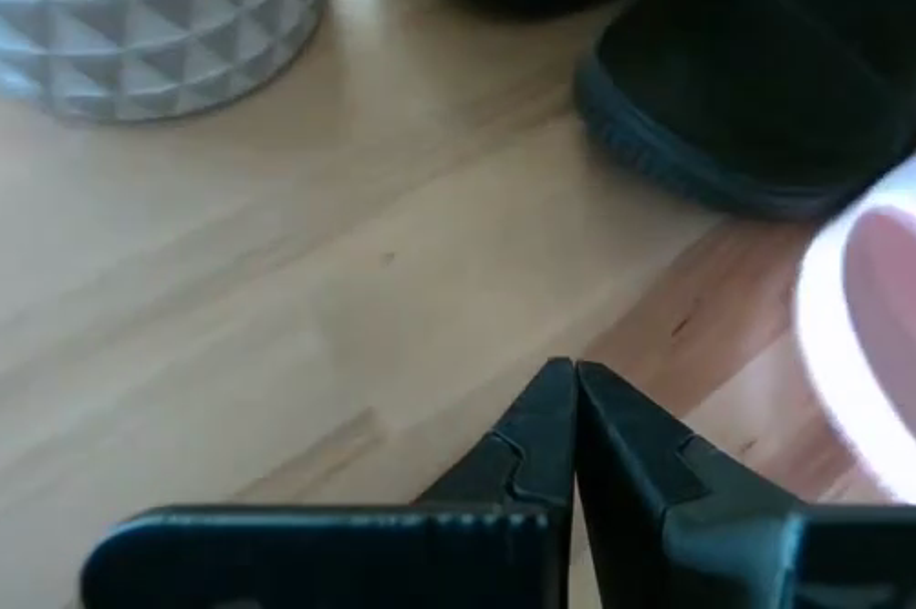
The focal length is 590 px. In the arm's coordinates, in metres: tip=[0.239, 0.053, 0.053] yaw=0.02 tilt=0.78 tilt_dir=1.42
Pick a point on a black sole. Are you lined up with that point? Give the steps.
Black sole: pixel (645, 146)
Going straight down, the gripper lands at: (525, 447)
Error right in the picture ≈ 0.033 m
Error up in the picture ≈ 0.087 m
Picture right, in the arm's axes = (cos(yaw), sin(yaw)) = (cos(0.02), sin(0.02)) = (1.000, 0.020)
Picture up, in the arm's axes = (-sin(yaw), cos(yaw)) = (-0.020, 1.000)
Move = error right × picture right + error up × picture up = 0.033 × (1.000, 0.020) + 0.087 × (-0.020, 1.000) = (0.031, 0.088) m
Target = tip + move = (0.239, 0.053) + (0.031, 0.088) = (0.270, 0.141) m
Length of the move = √(0.031² + 0.088²) = 0.093 m
Lined up (within 0.02 m)? 0.093 ≥ 0.02, so no
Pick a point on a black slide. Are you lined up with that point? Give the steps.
Black slide: pixel (774, 73)
Going straight down, the gripper lands at: (525, 447)
Error right in the picture ≈ 0.083 m
Error up in the picture ≈ 0.124 m
Picture right, in the arm's axes = (cos(yaw), sin(yaw)) = (cos(0.02), sin(0.02)) = (1.000, 0.020)
Picture up, in the arm's axes = (-sin(yaw), cos(yaw)) = (-0.020, 1.000)
Move = error right × picture right + error up × picture up = 0.083 × (1.000, 0.020) + 0.124 × (-0.020, 1.000) = (0.081, 0.126) m
Target = tip + move = (0.239, 0.053) + (0.081, 0.126) = (0.320, 0.179) m
Length of the move = √(0.081² + 0.126²) = 0.150 m
Lined up (within 0.02 m)? 0.150 ≥ 0.02, so no
